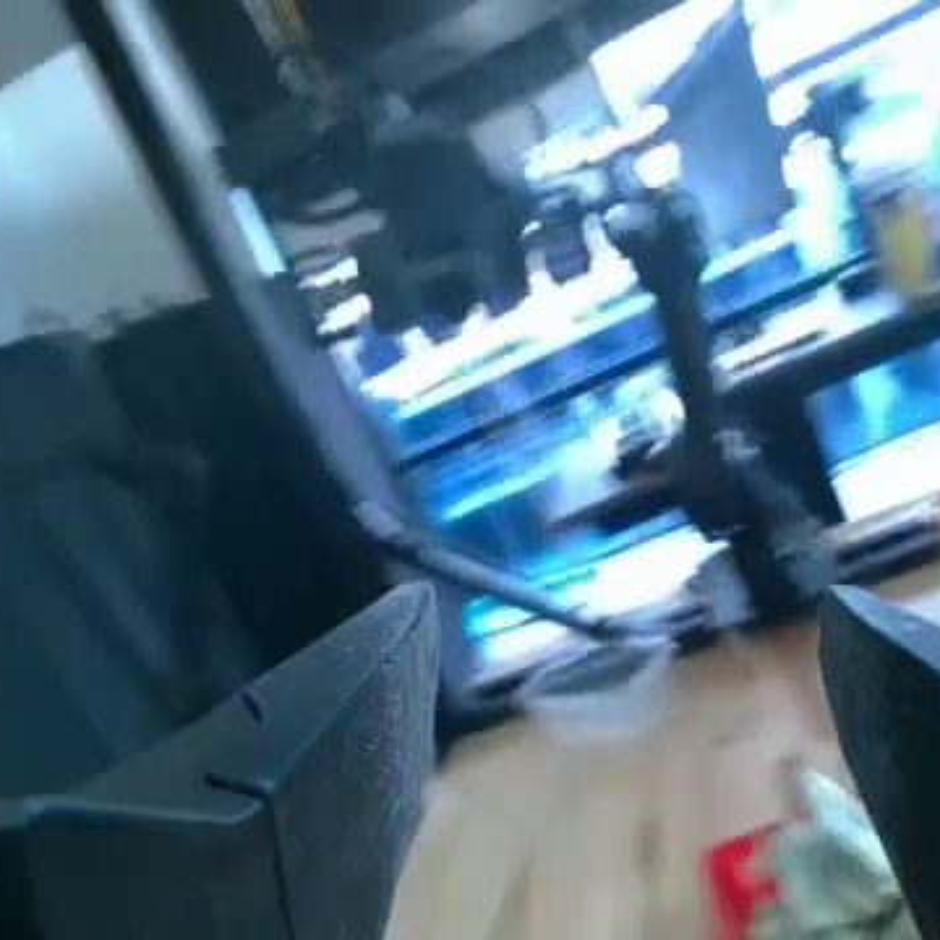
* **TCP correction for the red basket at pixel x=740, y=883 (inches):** 3.4 right and 12.1 down
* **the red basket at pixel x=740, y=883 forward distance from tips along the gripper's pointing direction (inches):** 9.8
